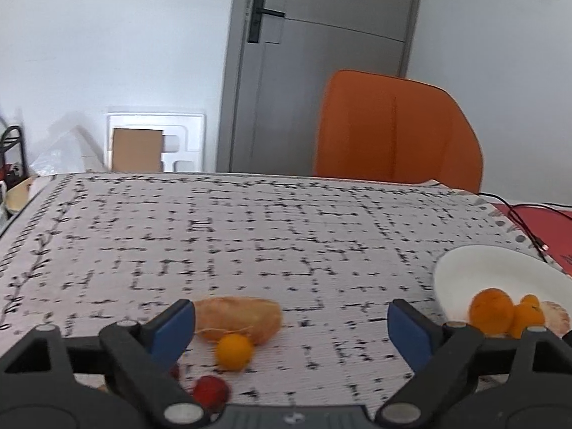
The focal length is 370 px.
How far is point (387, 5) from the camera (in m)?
1.54
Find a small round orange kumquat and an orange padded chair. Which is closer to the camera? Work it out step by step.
Small round orange kumquat: at (235, 350), depth ≈ 22.8 cm
Orange padded chair: at (397, 128), depth ≈ 85.7 cm
Depths: 22.8 < 85.7
Closer to the camera: small round orange kumquat
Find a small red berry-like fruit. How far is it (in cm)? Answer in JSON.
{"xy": [211, 390], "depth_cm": 19.5}
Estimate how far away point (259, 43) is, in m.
1.52
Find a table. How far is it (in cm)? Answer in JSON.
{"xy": [247, 233], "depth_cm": 38.7}
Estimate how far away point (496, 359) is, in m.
0.08
